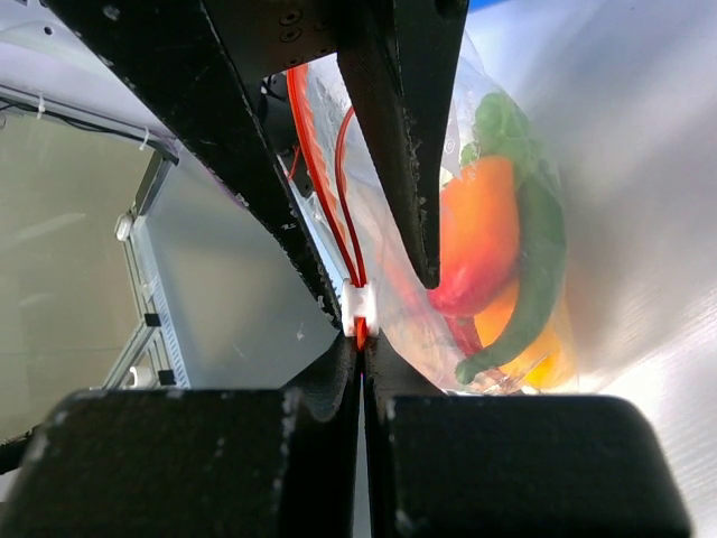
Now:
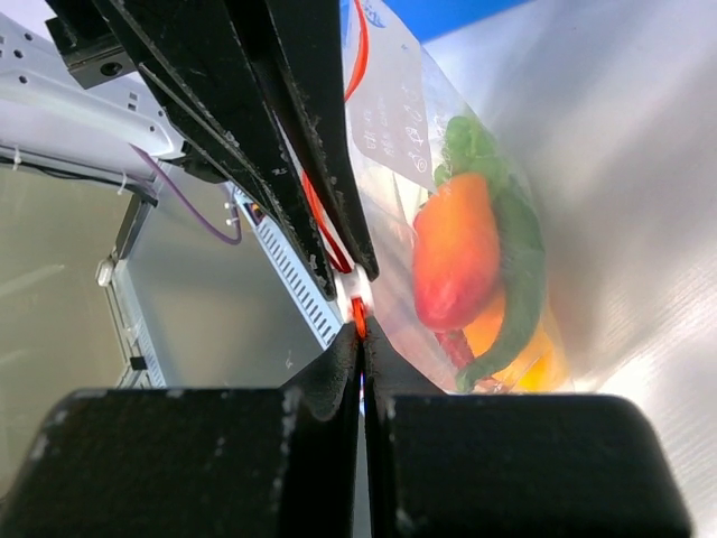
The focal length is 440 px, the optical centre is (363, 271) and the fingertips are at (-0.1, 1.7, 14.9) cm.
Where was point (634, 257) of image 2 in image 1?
[658, 255]
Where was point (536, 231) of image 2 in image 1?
[558, 224]
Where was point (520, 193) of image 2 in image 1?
[547, 181]
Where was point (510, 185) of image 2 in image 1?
[538, 171]
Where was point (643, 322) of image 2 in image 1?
[659, 321]
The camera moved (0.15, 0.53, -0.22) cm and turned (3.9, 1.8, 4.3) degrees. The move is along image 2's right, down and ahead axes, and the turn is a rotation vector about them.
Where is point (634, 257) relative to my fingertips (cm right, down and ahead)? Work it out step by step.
Match in image 1: (658, 255)
Lens distortion: small
Corrected for the turn = (658, 255) rotated by (-3.9, -1.8, -4.3) degrees = (637, 264)
Parallax in y = 264 - 257 = 7 px, too small to triangulate
Depth by eye ≈ 31.7 cm
Right of the camera ≈ 19.8 cm
Down from the camera ≈ -1.1 cm
From the fingertips = (right, down, depth) - fingertips = (19.8, -1.1, 31.7) - (-0.1, 1.7, 14.9) = (19.9, -2.8, 16.8) cm
Would the fingertips close on that exact spot? no
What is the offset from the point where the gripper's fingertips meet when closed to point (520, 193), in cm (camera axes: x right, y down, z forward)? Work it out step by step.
Match in image 1: (547, 181)
Lens distortion: small
Corrected for the turn = (547, 181) rotated by (-3.9, -1.8, -4.3) degrees = (523, 200)
Parallax in y = 200 - 193 = 7 px, too small to triangulate
Depth by eye ≈ 36.5 cm
Right of the camera ≈ 13.1 cm
Down from the camera ≈ -6.6 cm
From the fingertips = (right, down, depth) - fingertips = (13.1, -6.6, 36.5) - (-0.1, 1.7, 14.9) = (13.2, -8.3, 21.6) cm
Would the fingertips close on that exact spot? no
